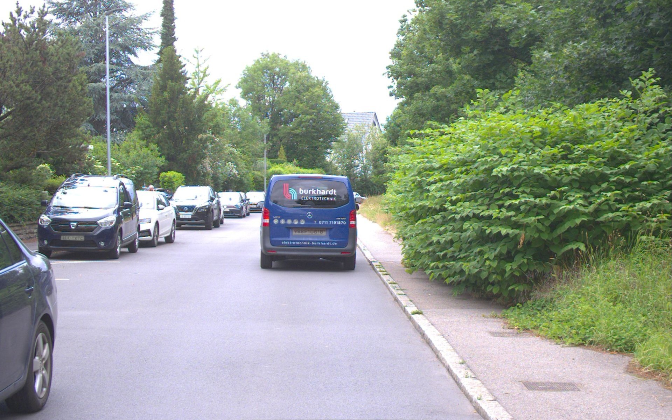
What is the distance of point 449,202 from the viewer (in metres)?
15.9

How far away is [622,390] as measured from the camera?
29.7 feet

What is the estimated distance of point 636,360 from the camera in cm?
1064

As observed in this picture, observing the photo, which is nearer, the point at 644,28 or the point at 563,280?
the point at 563,280

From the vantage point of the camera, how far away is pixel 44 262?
841 centimetres

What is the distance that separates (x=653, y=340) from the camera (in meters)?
10.9

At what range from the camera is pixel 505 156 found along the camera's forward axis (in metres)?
14.5

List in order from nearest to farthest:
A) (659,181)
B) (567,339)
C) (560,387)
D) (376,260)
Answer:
(560,387) < (567,339) < (659,181) < (376,260)

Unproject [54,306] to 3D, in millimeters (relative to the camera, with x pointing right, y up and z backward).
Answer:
(-1916, -685, -8209)

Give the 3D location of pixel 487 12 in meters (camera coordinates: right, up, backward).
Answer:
(3.60, 4.51, -28.07)

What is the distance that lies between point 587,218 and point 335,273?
979 centimetres

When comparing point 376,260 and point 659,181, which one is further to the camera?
point 376,260

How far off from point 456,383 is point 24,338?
3.77 metres

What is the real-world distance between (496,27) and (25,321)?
2102 cm

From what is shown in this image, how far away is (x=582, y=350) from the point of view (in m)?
11.2

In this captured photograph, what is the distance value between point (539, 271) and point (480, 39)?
14.6 m

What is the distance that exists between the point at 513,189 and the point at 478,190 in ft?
2.65

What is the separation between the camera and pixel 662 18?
17.4m

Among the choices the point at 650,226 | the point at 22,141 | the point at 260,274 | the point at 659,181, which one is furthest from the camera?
the point at 22,141

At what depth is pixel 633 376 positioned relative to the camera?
32.0 feet

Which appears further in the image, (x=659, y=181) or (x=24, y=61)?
(x=24, y=61)

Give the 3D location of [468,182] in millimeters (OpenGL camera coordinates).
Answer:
(1869, 317, -16588)

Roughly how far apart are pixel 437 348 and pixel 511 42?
16718 millimetres
